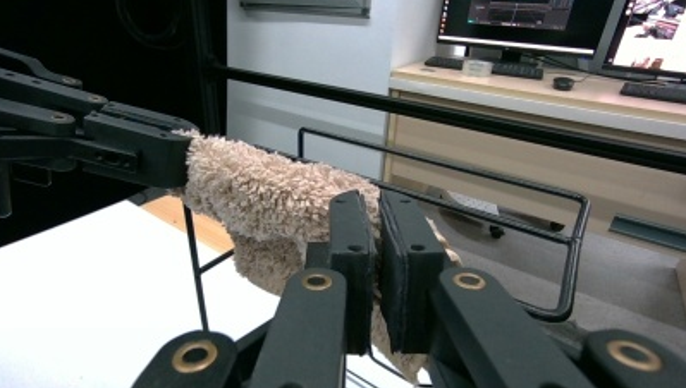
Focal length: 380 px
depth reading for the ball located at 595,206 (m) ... Not visible.
the point at 253,47 z-depth (m) ... 1.69
